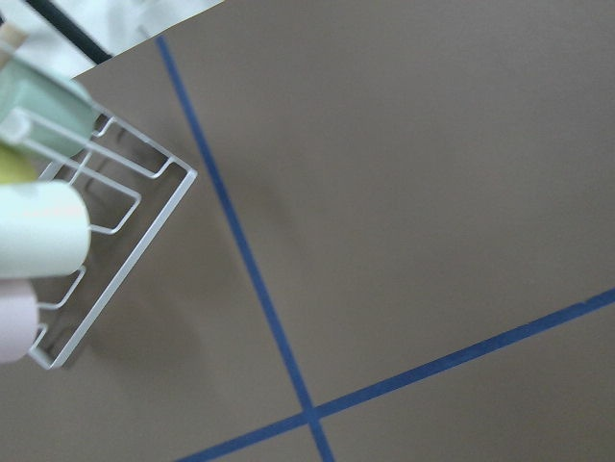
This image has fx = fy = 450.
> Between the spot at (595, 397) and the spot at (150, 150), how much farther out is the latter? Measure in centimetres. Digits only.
9.6
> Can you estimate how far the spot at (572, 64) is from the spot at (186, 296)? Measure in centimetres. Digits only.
38.7
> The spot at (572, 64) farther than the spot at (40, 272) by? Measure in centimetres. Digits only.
6.0
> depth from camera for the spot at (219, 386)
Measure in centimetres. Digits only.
38.2
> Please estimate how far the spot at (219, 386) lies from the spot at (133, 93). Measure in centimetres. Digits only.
29.4
